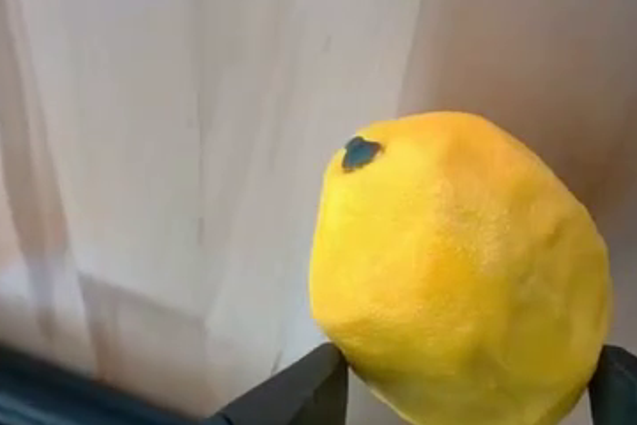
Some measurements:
(1) Give me the depth of the yellow lemon at (460, 278). Measure in centimetres. Digits only.
Solution: 8.7
